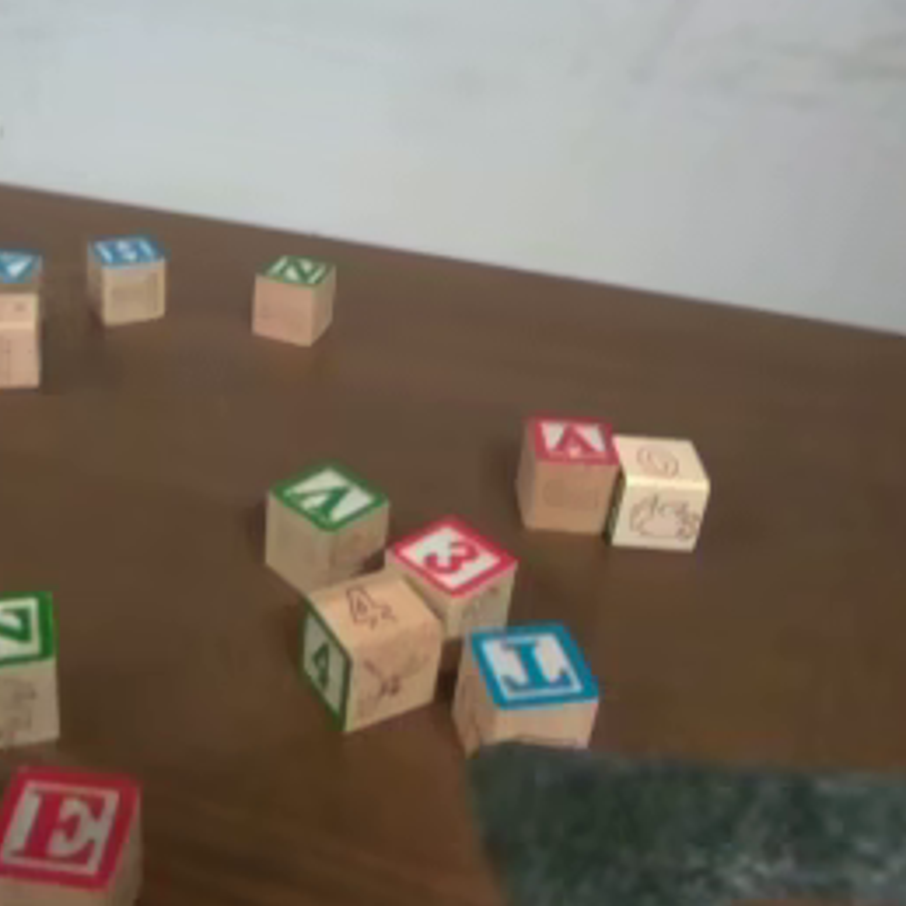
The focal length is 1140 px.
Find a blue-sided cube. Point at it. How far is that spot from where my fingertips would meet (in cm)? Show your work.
Where the fingertips would meet: at (327, 766), depth ≈ 9.5 cm
Blue-sided cube: at (529, 697), depth ≈ 30.5 cm
Ahead = object depth − fingertip depth = 30.5 − 9.5 = 21.0 cm
Right of the fingertips ≈ 5.4 cm
Down from the fingertips ≈ 5.9 cm
Distance = √(ahead² + right² + down²) = √(21.0² + 5.4² + 5.9²) = 22.5 cm
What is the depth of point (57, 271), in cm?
58.8
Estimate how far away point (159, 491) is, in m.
0.427
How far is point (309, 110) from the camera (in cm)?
62.2
